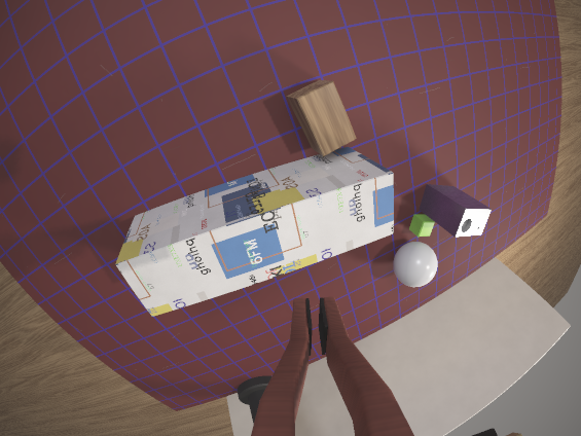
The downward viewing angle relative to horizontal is 58°.
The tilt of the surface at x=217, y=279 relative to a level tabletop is 0°.
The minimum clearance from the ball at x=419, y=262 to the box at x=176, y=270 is 109 millimetres.
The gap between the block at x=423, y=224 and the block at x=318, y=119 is 171 millimetres.
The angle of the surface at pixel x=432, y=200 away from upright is 0°.
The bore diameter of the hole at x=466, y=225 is 20 millimetres.
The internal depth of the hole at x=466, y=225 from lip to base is 6 millimetres.
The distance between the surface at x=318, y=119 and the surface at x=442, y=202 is 206 millimetres.
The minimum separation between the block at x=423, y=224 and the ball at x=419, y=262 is 9 millimetres.
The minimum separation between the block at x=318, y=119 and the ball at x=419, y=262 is 186 millimetres.
